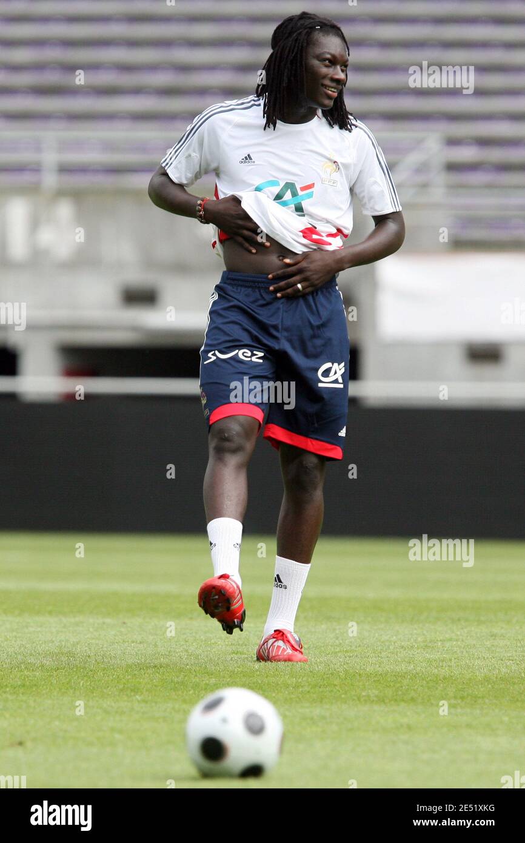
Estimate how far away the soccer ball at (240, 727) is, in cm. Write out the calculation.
Edges: (185, 733), (283, 733)
Actual size ≈ 19.8 cm
Apparent size = 283 - 185 = 98 px
Focal length ≈ 2670 px
Distance = focal length · actual size / apparent size = 2670 · 19.8 / 98 = 539.4 cm
